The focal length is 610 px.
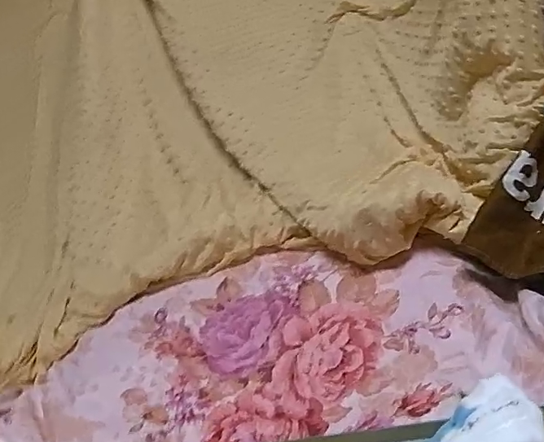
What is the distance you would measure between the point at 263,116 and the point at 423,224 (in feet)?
1.179

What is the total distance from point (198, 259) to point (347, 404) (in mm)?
327

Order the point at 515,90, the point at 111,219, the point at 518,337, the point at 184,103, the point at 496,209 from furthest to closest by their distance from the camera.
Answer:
the point at 184,103, the point at 111,219, the point at 515,90, the point at 496,209, the point at 518,337

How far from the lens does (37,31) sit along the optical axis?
121.6cm

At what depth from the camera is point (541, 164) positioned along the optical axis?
0.667 meters

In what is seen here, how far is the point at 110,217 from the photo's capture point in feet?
3.105

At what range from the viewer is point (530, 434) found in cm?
26.2

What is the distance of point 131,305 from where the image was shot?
0.853 m

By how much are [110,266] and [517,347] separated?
0.593 m

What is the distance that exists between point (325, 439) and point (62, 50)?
3.213 feet

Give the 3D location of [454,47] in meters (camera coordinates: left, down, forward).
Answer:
(-0.252, -0.257, 0.820)

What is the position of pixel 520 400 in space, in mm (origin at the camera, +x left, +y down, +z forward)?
(-127, 91, 283)

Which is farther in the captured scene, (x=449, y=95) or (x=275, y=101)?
(x=275, y=101)

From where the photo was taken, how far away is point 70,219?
98.0cm

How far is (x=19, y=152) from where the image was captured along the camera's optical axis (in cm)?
116.3

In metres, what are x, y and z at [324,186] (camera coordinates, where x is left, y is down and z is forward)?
(-0.072, -0.048, 0.838)

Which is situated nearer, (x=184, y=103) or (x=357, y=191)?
(x=357, y=191)

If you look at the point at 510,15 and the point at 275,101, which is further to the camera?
the point at 275,101

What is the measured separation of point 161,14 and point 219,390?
28.89 inches

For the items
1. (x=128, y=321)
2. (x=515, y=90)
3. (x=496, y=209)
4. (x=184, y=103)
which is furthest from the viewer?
(x=184, y=103)

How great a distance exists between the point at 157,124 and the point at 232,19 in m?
0.240

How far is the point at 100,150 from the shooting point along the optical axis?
1.003 m

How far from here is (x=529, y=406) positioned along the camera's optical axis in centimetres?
27.9
